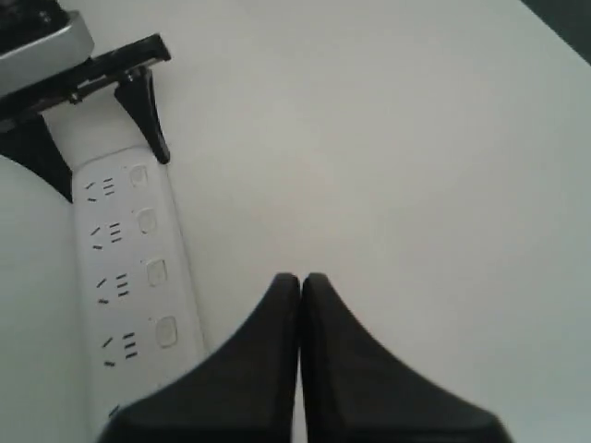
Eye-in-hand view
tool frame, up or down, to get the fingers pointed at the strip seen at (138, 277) Down.
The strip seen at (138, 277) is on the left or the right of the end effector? Left.
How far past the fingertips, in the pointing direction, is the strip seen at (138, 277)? About 18.4 cm.
